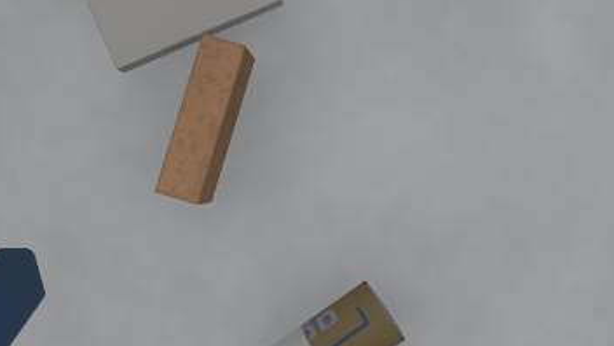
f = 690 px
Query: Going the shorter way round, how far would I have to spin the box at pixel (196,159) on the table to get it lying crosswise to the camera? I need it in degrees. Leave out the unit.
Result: 73
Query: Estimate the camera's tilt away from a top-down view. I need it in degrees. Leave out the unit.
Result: 3
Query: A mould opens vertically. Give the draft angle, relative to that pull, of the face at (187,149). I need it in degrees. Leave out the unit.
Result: 90
